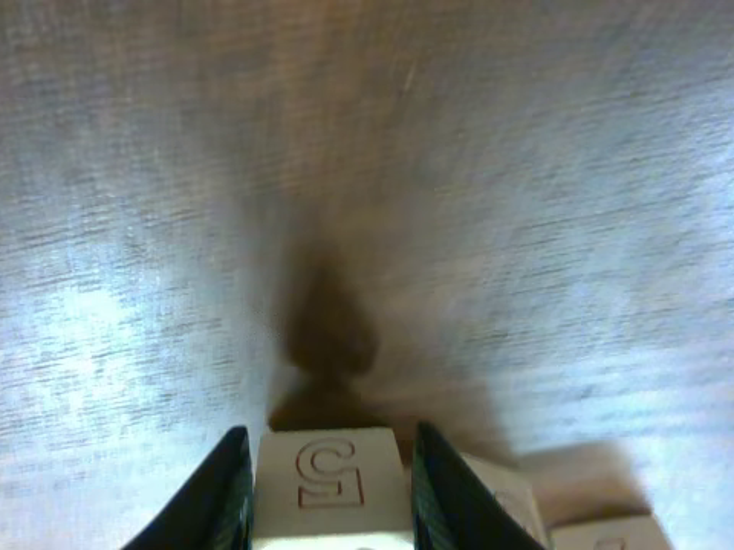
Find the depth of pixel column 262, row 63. about 6.6 cm
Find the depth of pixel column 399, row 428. about 11.9 cm
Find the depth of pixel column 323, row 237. about 8.4 cm
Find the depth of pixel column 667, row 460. about 13.5 cm
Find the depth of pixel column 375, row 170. about 7.7 cm
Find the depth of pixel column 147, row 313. about 9.3 cm
